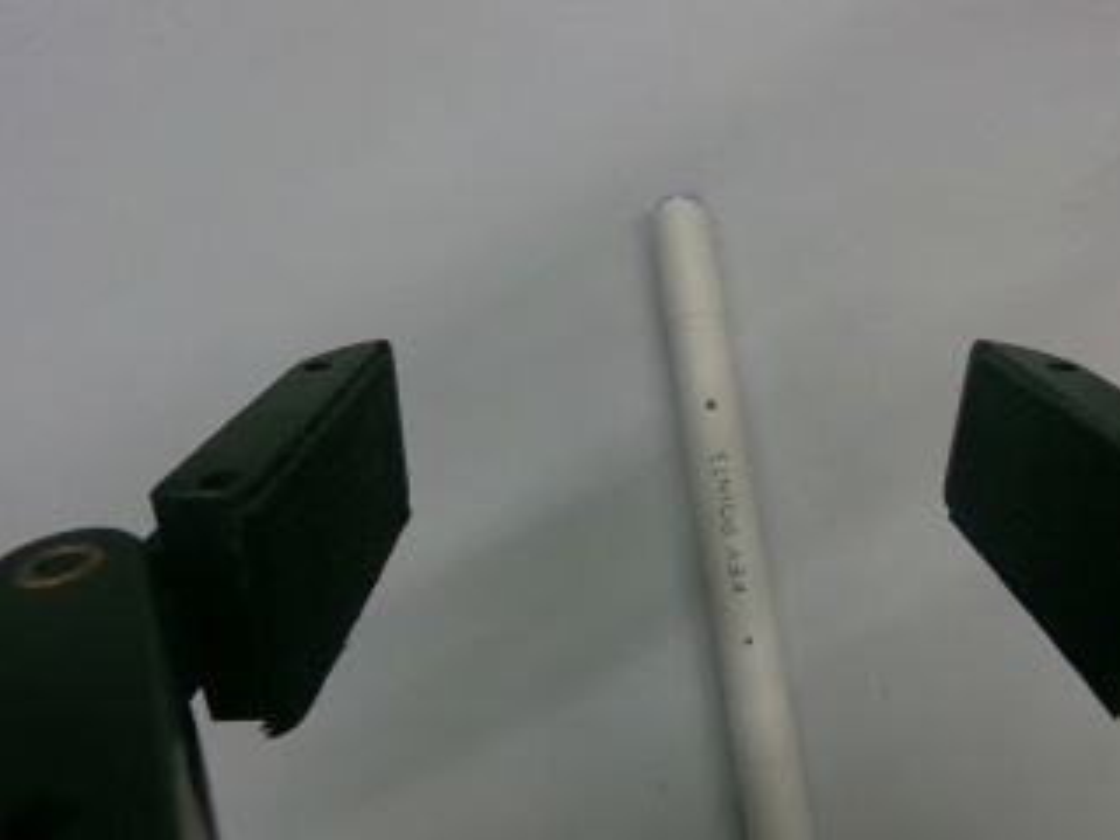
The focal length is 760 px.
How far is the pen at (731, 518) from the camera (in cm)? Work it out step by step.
Physical size ~ 1.2 cm
Endpoints: (699, 524), (757, 515)
Size in pixels = sqrt((757 - 699)**2 + (524 - 515)**2) = 59 px
Depth = focal length * physical size / size in pixels = 760 * 1.2 / 59 = 15.5 cm
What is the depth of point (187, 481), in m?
0.071
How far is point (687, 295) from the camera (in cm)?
16.3
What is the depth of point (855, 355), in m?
0.171
